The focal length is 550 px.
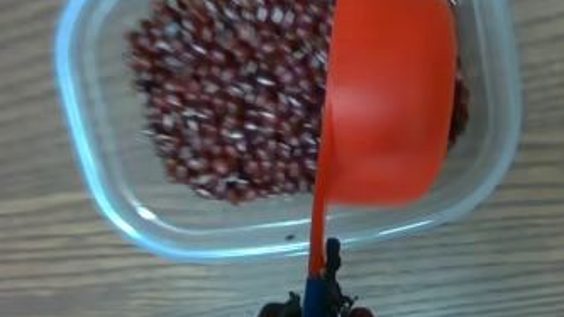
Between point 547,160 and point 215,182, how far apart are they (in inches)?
6.00

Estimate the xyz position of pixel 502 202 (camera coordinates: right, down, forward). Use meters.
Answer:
(0.106, 0.021, 0.256)

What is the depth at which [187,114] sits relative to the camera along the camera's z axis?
0.23 meters

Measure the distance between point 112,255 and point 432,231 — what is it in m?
0.17

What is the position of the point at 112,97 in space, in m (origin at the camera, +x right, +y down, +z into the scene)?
(-0.073, -0.027, 0.247)

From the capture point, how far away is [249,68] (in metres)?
0.21

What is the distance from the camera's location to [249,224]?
0.28 m

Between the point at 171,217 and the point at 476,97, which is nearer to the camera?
the point at 476,97

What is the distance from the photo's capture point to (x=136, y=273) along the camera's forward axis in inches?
11.81

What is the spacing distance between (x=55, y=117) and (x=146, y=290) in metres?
0.10

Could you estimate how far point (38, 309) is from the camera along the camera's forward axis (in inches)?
12.45

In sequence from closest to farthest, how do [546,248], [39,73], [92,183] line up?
[92,183] < [546,248] < [39,73]

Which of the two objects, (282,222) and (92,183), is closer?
(92,183)

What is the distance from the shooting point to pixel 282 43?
21.3cm

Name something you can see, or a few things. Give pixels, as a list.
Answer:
- red scoop (387,87)

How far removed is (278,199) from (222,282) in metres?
0.06

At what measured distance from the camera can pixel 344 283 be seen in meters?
0.28

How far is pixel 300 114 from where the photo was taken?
0.707ft
